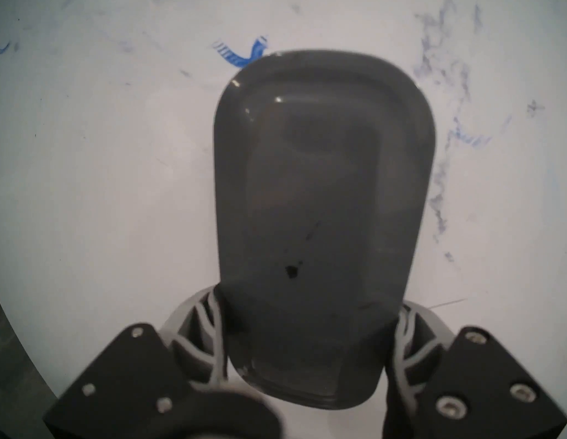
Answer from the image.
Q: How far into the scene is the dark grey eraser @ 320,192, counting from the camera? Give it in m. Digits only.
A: 0.071
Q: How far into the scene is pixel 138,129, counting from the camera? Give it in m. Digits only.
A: 0.104
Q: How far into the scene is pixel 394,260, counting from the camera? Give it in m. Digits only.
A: 0.073
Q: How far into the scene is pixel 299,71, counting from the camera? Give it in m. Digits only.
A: 0.063
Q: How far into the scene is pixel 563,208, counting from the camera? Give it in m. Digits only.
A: 0.070
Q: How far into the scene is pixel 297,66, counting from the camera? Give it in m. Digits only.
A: 0.064
